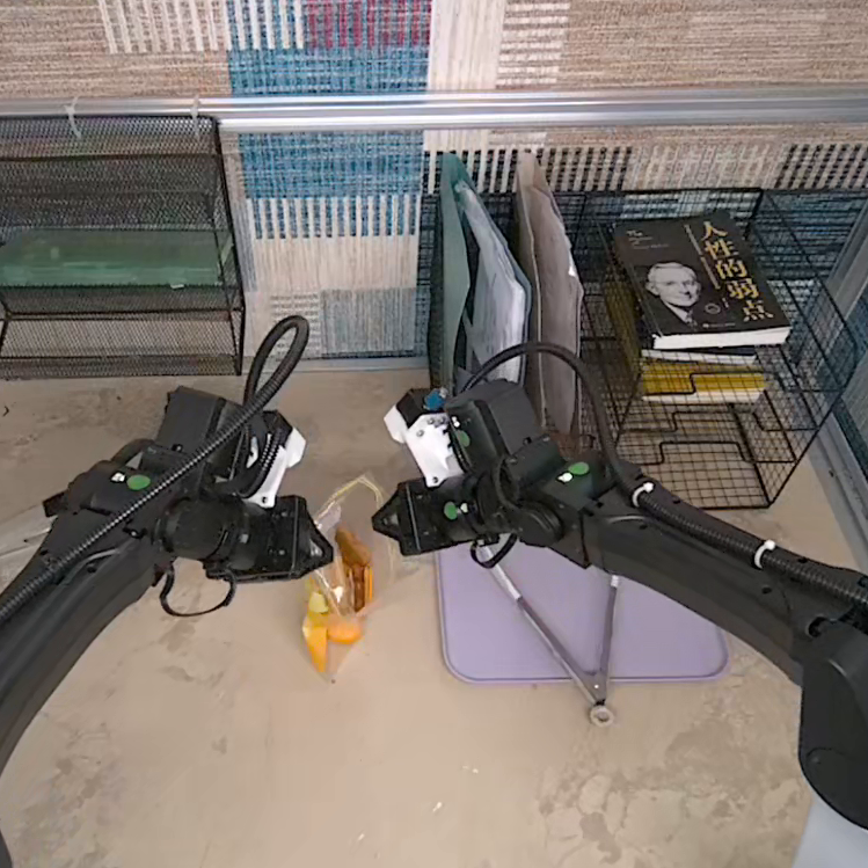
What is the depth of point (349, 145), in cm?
101.7
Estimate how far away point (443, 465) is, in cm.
80.3
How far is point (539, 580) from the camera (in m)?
0.984
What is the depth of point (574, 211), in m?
1.095
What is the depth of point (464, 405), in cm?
70.6
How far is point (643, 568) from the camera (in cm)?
60.4
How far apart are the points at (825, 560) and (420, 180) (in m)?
0.660
